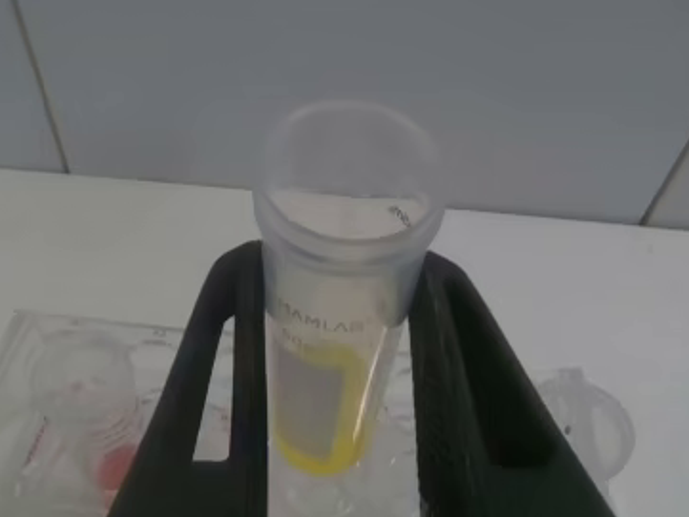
The surface at (167, 157) lies at roughly 418mm from the camera.
The camera depth at the surface at (497, 334) is 102mm.
The surface at (628, 330) appears at a camera distance of 371mm.
